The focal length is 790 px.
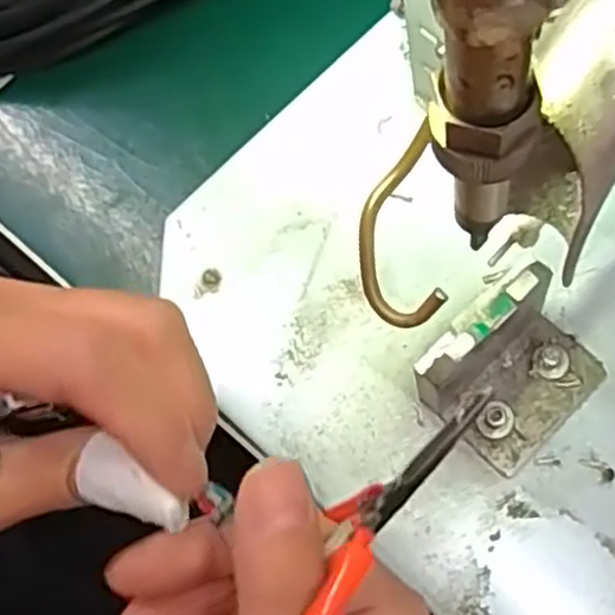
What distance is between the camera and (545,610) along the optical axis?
0.23m

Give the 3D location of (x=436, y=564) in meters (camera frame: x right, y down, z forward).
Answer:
(0.041, 0.082, 0.242)

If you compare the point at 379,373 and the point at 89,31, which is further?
the point at 89,31

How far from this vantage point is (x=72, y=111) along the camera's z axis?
34.9 cm

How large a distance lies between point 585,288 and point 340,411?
0.313ft

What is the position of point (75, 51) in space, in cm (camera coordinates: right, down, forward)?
(-9.2, -10.4, 34.9)

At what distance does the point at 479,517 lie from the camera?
0.803 feet

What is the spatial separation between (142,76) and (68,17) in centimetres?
3.4

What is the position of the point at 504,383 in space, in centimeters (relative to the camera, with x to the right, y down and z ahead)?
(6.6, 2.6, 25.7)

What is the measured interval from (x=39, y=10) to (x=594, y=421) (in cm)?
26.1

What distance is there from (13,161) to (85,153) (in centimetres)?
2.9

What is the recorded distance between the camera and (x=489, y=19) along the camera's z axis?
0.10 m

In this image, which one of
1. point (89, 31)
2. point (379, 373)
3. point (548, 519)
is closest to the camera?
point (548, 519)

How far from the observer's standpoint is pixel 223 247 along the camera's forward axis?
294 mm

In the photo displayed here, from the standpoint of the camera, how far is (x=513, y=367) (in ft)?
0.85

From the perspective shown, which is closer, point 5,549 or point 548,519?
point 548,519

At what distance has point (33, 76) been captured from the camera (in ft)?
1.16

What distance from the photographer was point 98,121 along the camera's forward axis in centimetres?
34.5

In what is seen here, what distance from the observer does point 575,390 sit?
0.825ft

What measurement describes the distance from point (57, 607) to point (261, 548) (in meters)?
0.30

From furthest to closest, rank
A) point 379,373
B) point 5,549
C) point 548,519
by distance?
1. point 5,549
2. point 379,373
3. point 548,519

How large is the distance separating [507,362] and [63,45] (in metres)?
0.22
